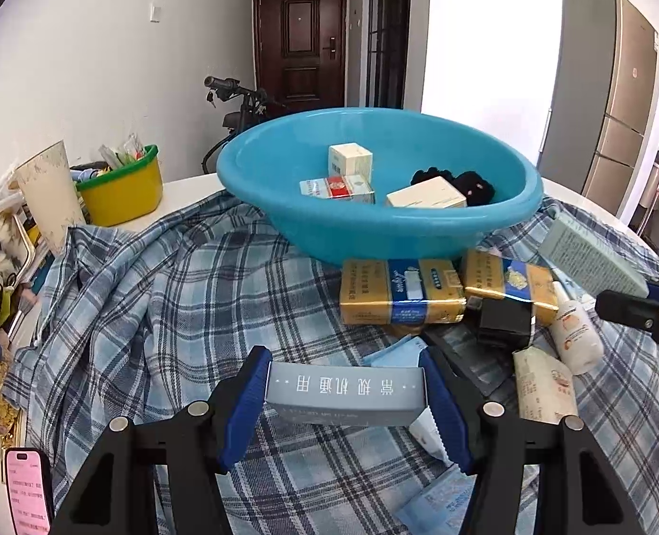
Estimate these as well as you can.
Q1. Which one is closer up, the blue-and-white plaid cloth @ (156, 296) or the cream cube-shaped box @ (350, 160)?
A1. the blue-and-white plaid cloth

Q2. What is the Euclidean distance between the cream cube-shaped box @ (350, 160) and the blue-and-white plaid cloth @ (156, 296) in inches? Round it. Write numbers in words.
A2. eleven inches

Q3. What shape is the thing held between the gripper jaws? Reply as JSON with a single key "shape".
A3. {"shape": "rectangular box"}

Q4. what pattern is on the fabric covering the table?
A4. It has a plaid pattern of crossing light and dark lines.

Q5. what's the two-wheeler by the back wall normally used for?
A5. It's normally used for riding from place to place.

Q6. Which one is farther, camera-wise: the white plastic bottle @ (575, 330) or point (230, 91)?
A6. point (230, 91)

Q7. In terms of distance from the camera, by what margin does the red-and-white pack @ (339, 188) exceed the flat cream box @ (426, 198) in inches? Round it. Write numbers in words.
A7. four inches

